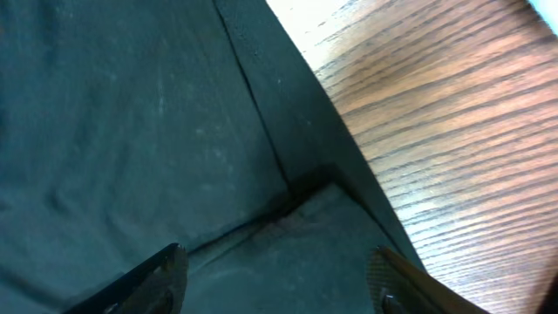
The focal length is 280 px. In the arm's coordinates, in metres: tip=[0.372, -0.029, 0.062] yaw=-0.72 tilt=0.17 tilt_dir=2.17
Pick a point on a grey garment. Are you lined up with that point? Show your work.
Grey garment: pixel (293, 270)
Spot straight below the gripper: (297, 172)
Offset right in the picture ≈ 0.000 m
Offset up in the picture ≈ -0.072 m
Picture right, in the arm's axes = (cos(yaw), sin(yaw)) = (cos(-0.72), sin(-0.72)) = (0.752, -0.659)
Picture up, in the arm's axes = (-sin(yaw), cos(yaw)) = (0.659, 0.752)
Move = offset right × picture right + offset up × picture up = 0.000 × (0.752, -0.659) + (-0.072) × (0.659, 0.752) = (-0.047, -0.054) m
Goal = tip + move = (0.372, -0.029) + (-0.047, -0.054) = (0.325, -0.083) m
Length of the move = √((-0.047)² + (-0.054)²) = 0.072 m
Lined up (within 0.02 m)? 0.072 ≥ 0.02, so no
